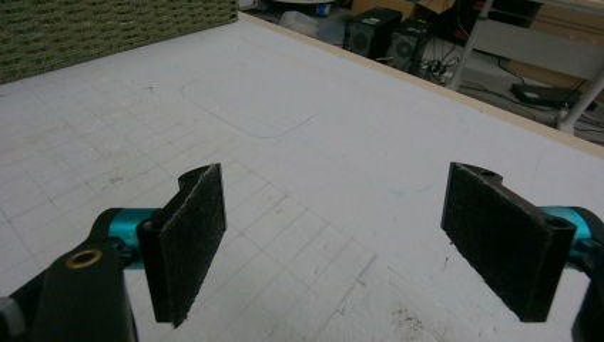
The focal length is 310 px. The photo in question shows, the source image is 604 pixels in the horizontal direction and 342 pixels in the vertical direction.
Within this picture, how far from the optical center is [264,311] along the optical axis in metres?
0.171

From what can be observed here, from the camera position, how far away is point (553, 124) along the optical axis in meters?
1.669

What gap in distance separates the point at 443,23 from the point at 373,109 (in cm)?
259.9

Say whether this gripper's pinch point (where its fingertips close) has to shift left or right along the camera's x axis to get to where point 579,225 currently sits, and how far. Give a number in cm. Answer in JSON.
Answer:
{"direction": "right", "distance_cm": 5.7}

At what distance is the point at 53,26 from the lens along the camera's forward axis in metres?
0.329

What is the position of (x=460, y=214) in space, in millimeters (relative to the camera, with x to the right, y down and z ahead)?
(49, 14, 96)

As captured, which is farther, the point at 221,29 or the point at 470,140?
the point at 221,29

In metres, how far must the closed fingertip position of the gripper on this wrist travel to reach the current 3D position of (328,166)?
0.157

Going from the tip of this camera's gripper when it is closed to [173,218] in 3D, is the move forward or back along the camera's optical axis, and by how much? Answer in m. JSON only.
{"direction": "back", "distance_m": 0.043}

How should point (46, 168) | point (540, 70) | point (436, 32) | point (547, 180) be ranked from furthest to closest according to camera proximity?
point (436, 32)
point (540, 70)
point (547, 180)
point (46, 168)

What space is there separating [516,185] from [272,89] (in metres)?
0.264

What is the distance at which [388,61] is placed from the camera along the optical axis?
1683 mm

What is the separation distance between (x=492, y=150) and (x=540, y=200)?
67mm

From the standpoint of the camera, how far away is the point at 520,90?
74.13 inches

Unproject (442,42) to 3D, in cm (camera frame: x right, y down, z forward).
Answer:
(112.7, -103.0, 247.0)

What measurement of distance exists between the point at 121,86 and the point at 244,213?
229 mm

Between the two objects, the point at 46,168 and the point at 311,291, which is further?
the point at 46,168

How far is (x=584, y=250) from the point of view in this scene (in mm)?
68

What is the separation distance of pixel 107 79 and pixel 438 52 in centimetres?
241.3

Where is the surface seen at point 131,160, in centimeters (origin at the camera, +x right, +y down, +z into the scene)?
(-13.8, -0.8, 25.1)

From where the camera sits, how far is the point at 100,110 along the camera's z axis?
0.299 m

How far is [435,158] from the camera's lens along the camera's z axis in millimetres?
289

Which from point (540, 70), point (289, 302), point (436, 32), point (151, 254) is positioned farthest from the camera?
point (436, 32)

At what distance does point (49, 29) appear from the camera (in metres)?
0.327

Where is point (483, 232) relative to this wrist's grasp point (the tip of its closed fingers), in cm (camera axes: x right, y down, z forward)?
(4.1, 1.1, -2.8)

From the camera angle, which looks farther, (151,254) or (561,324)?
(561,324)

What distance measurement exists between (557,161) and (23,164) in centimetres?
47.3
